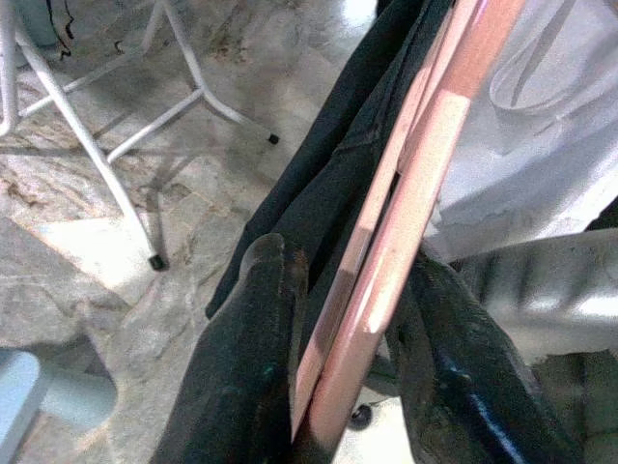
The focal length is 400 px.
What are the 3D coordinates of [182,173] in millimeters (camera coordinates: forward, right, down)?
(1020, -338, -154)

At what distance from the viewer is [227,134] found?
1.12 metres

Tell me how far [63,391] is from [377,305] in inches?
25.97

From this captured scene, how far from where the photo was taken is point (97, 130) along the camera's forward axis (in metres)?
1.03

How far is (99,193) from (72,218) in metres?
0.09

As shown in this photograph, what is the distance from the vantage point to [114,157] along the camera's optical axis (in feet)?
2.78

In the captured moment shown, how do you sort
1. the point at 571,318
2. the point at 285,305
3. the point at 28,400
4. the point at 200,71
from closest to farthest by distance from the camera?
the point at 285,305 → the point at 571,318 → the point at 28,400 → the point at 200,71

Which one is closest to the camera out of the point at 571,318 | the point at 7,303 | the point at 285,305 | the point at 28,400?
the point at 285,305

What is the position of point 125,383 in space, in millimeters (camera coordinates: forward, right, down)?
(752, -360, 292)

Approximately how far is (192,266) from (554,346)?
75.0cm

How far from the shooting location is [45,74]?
0.69 meters

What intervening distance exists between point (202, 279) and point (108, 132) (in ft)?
1.63

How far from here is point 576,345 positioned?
0.967 ft

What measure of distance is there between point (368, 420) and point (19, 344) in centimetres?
69.6

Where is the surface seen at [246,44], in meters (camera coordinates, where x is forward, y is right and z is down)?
(1.364, -0.226, -0.659)

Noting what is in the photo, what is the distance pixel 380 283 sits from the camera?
6.5 cm

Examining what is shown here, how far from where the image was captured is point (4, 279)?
0.80 m

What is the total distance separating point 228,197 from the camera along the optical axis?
1.01 metres

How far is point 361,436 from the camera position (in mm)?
780

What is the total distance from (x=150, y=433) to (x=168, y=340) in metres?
0.17

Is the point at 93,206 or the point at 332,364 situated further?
the point at 93,206

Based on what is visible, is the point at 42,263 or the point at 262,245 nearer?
the point at 262,245

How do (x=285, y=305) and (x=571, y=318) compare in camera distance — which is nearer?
(x=285, y=305)
